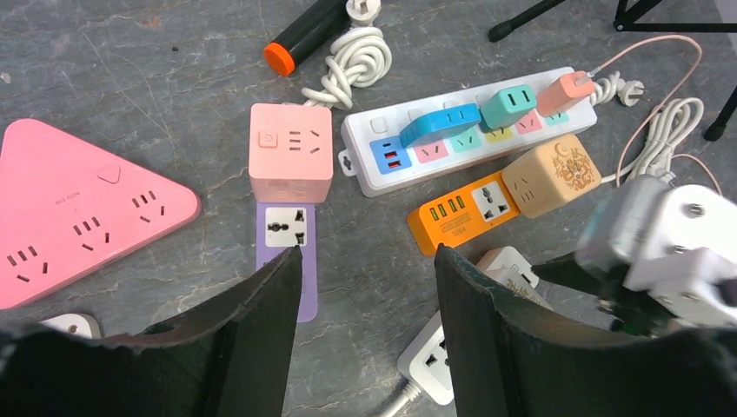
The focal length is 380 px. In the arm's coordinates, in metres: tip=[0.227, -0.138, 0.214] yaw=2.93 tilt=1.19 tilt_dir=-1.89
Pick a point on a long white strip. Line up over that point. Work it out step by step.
Long white strip: pixel (374, 143)
Where the gripper would land: (317, 292)
Offset right in the image ≈ 0.048 m
Offset up in the image ≈ 0.139 m
Image right, in the arm's axes = (cos(yaw), sin(yaw)) = (cos(2.93), sin(2.93)) = (-0.978, 0.210)
Image up, in the arm's axes = (-sin(yaw), cos(yaw)) = (-0.210, -0.978)
Move = offset right × image right + offset up × image up = 0.048 × (-0.978, 0.210) + 0.139 × (-0.210, -0.978) = (-0.076, -0.126) m
Goal = tip + move = (0.227, -0.138) + (-0.076, -0.126) = (0.151, -0.264) m
Distance to move = √((-0.076)² + (-0.126)²) = 0.147 m
Already lined up (within 0.02 m)? 0.147 ≥ 0.02, so no
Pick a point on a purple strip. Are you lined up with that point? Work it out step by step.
Purple strip: pixel (285, 230)
Where the gripper would land: (317, 292)
Offset right in the image ≈ -0.029 m
Offset up in the image ≈ 0.050 m
Image right, in the arm's axes = (cos(yaw), sin(yaw)) = (cos(2.93), sin(2.93)) = (-0.978, 0.210)
Image up, in the arm's axes = (-sin(yaw), cos(yaw)) = (-0.210, -0.978)
Move = offset right × image right + offset up × image up = -0.029 × (-0.978, 0.210) + 0.050 × (-0.210, -0.978) = (0.018, -0.055) m
Goal = tip + move = (0.227, -0.138) + (0.018, -0.055) = (0.245, -0.193) m
Distance to move = √(0.018² + (-0.055)²) = 0.058 m
Lined up (within 0.02 m)? 0.058 ≥ 0.02, so no
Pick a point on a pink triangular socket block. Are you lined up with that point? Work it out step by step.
Pink triangular socket block: pixel (78, 217)
Where the gripper would land: (317, 292)
Offset right in the image ≈ -0.177 m
Offset up in the image ≈ 0.050 m
Image right, in the arm's axes = (cos(yaw), sin(yaw)) = (cos(2.93), sin(2.93)) = (-0.978, 0.210)
Image up, in the arm's axes = (-sin(yaw), cos(yaw)) = (-0.210, -0.978)
Move = offset right × image right + offset up × image up = -0.177 × (-0.978, 0.210) + 0.050 × (-0.210, -0.978) = (0.163, -0.086) m
Goal = tip + move = (0.227, -0.138) + (0.163, -0.086) = (0.390, -0.224) m
Distance to move = √(0.163² + (-0.086)²) = 0.184 m
Lined up (within 0.02 m)? 0.184 ≥ 0.02, so no
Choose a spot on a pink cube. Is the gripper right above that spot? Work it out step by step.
Pink cube: pixel (289, 152)
Where the gripper would land: (317, 292)
Offset right in the image ≈ -0.031 m
Offset up in the image ≈ 0.093 m
Image right, in the arm's axes = (cos(yaw), sin(yaw)) = (cos(2.93), sin(2.93)) = (-0.978, 0.210)
Image up, in the arm's axes = (-sin(yaw), cos(yaw)) = (-0.210, -0.978)
Move = offset right × image right + offset up × image up = -0.031 × (-0.978, 0.210) + 0.093 × (-0.210, -0.978) = (0.011, -0.097) m
Goal = tip + move = (0.227, -0.138) + (0.011, -0.097) = (0.238, -0.235) m
Distance to move = √(0.011² + (-0.097)²) = 0.098 m
Lined up (within 0.02 m)? 0.098 ≥ 0.02, so no
